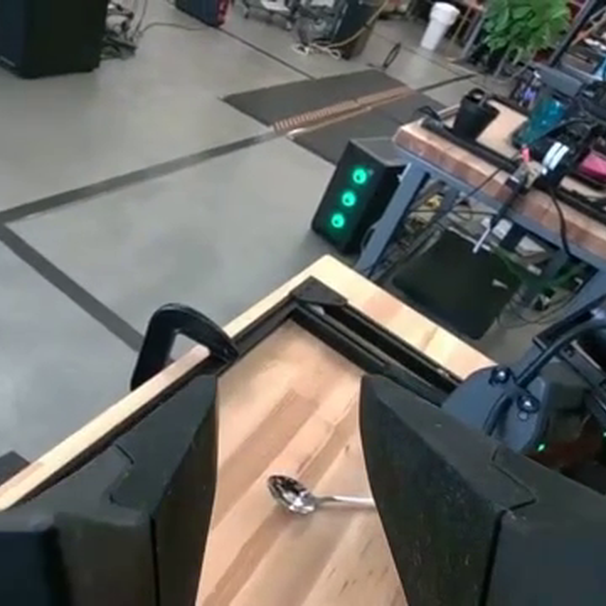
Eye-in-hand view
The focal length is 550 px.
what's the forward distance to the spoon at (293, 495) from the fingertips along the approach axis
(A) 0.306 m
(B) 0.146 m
(A) 0.306 m

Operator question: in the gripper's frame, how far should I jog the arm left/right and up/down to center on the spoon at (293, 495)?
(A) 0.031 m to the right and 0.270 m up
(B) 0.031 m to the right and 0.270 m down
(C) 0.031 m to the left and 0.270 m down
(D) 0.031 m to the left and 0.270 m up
(B) 0.031 m to the right and 0.270 m down

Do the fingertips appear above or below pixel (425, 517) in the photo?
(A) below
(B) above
(B) above

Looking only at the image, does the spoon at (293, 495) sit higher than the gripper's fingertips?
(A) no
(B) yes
(A) no

